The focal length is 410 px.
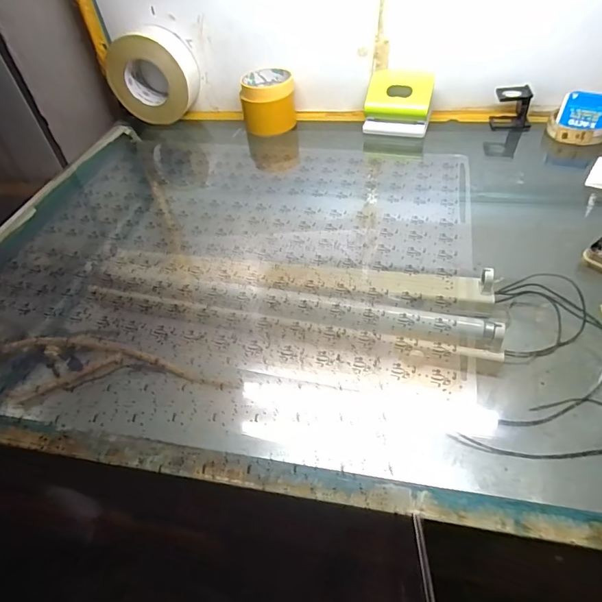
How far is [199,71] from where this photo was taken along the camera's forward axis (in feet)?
2.391

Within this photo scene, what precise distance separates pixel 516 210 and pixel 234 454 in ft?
2.323

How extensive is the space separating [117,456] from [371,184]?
1.455ft

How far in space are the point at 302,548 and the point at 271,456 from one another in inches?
13.45

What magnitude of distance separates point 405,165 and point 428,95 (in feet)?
0.412

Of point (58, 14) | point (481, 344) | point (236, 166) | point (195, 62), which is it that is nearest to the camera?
point (481, 344)

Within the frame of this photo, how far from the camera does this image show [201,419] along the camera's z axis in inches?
12.97

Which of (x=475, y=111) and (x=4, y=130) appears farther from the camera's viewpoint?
(x=4, y=130)

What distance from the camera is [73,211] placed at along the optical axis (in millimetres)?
581

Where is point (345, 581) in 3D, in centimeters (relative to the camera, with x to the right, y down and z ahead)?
(5.8, 36.9, 54.3)

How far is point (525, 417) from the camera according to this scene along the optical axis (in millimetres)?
504

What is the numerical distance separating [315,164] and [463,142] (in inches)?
13.16

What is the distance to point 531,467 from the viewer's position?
46.7cm

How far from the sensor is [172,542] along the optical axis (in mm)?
522

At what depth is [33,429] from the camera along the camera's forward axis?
1.150 ft

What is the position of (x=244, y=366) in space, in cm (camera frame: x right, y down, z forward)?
(-5.0, 5.8, 36.7)

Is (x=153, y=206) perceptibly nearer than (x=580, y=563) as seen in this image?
Yes

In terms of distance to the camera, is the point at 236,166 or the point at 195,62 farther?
the point at 195,62

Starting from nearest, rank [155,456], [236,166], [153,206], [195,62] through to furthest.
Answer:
[155,456], [153,206], [236,166], [195,62]

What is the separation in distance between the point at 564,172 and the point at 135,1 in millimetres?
779

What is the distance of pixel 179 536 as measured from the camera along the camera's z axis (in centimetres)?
52.2

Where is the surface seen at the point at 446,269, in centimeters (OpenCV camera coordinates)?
(15.5, -3.3, 44.1)

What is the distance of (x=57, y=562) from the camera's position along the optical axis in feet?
3.322
